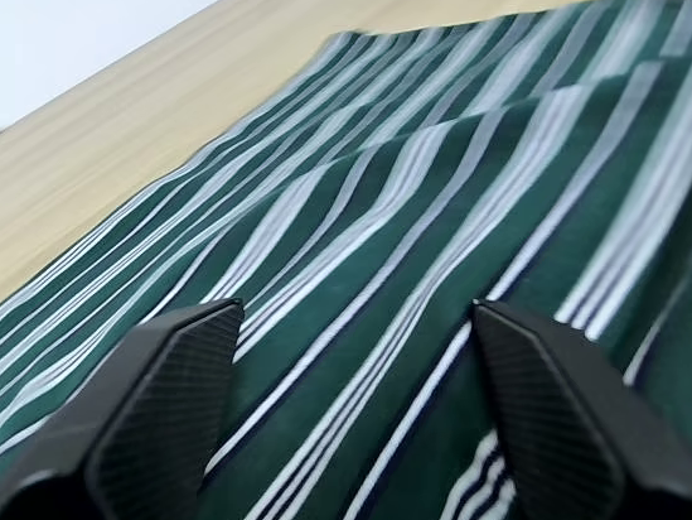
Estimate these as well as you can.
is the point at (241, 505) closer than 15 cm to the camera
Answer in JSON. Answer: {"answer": true}
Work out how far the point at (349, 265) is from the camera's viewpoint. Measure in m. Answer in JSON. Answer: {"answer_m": 0.118}
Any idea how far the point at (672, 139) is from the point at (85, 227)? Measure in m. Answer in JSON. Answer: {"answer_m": 0.269}
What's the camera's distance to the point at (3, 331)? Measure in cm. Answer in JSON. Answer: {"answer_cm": 17.4}
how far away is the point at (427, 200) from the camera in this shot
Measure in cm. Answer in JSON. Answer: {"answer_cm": 12.6}
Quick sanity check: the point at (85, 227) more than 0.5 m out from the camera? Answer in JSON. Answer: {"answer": false}
